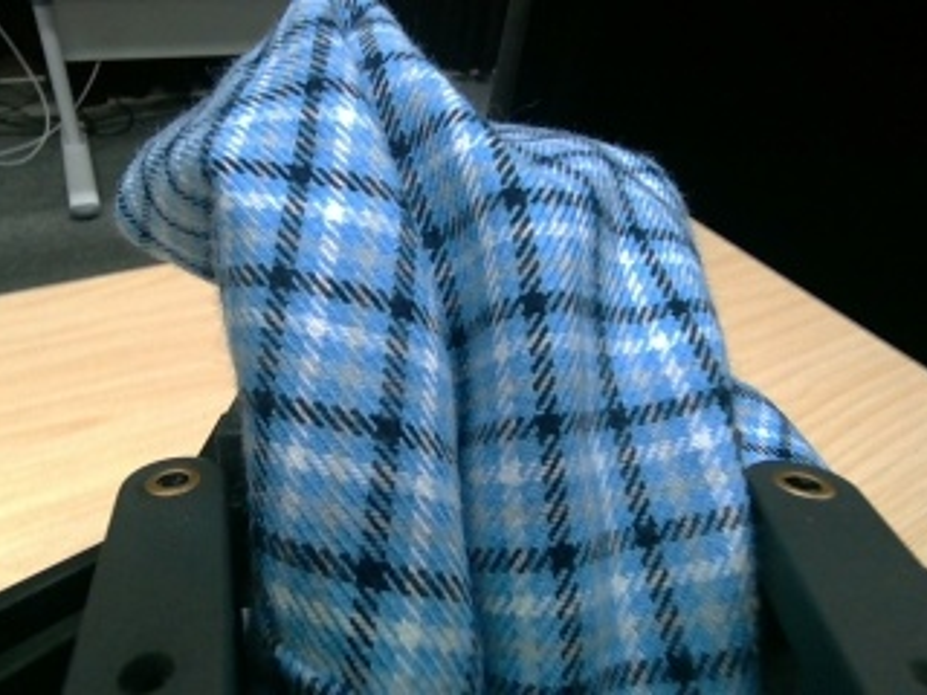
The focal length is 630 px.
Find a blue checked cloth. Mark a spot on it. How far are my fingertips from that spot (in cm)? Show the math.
Where the fingertips would meet: at (450, 389), depth ≈ 11.4 cm
Blue checked cloth: at (505, 424), depth ≈ 6.0 cm
Forward = object depth − fingertip depth = 6.0 − 11.4 = -5.4 cm
Right of the fingertips ≈ 0.1 cm
Down from the fingertips ≈ 0.0 cm
Straight-line distance = √(forward² + right² + down²) = √((-5.4)² + 0.1² + 0.0²) = 5.4 cm
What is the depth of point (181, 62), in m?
2.09
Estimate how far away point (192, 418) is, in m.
0.30
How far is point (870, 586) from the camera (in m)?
0.06
